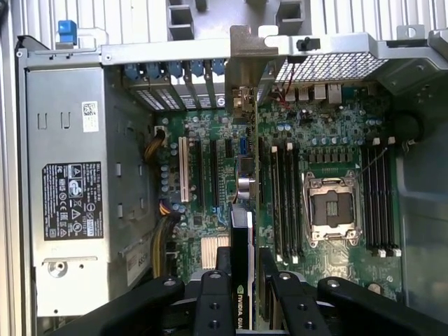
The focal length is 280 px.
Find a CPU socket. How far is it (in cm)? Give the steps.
Location: (330, 197)
Opposite edges: (330, 177), (334, 239)
Size in the image = sqrt((334 - 330)^2 + (239 - 177)^2) = 62 px
Physical size ≈ 8.4 cm
Depth = focal length * physical size / size in the image = 280 * 8.4 / 62 = 37.9 cm
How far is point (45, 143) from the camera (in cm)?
23.1
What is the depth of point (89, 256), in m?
0.23
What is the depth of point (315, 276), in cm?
37.2
